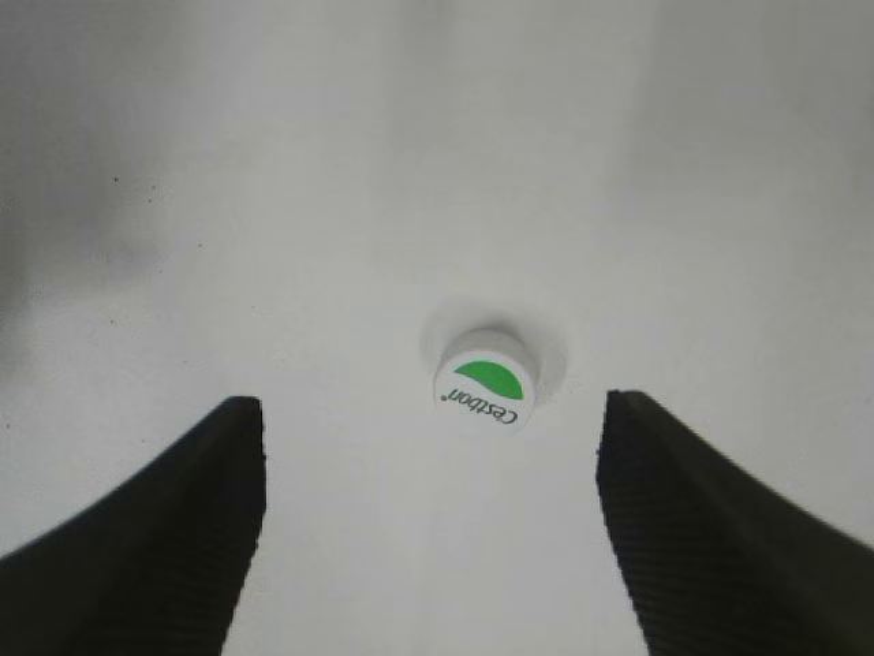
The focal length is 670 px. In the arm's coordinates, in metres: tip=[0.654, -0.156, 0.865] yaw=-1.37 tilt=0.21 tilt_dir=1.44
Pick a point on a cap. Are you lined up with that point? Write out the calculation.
Cap: pixel (482, 383)
Where the gripper would land: (478, 306)
Offset right in the picture ≈ 0.003 m
Offset up in the picture ≈ -0.021 m
Picture right, in the arm's axes = (cos(yaw), sin(yaw)) = (cos(-1.37), sin(-1.37)) = (0.199, -0.980)
Picture up, in the arm's axes = (-sin(yaw), cos(yaw)) = (0.980, 0.199)
Move = offset right × picture right + offset up × picture up = 0.003 × (0.199, -0.980) + (-0.021) × (0.980, 0.199) = (-0.020, -0.007) m
Target = tip + move = (0.654, -0.156) + (-0.020, -0.007) = (0.634, -0.163) m
Distance to move = √((-0.020)² + (-0.007)²) = 0.021 m
Lined up (within 0.02 m)? 0.021 ≥ 0.02, so no
